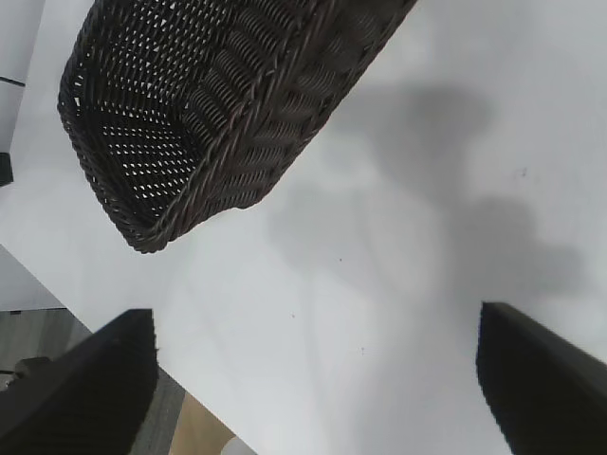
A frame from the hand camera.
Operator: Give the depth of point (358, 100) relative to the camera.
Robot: 32.0 centimeters
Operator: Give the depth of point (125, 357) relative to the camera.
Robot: 10.5 centimeters
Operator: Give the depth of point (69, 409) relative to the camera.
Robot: 8.3 centimeters
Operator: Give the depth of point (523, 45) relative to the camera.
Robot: 25.4 centimeters
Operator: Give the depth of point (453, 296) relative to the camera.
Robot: 27.7 centimeters
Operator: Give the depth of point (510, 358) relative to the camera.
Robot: 10.3 centimeters
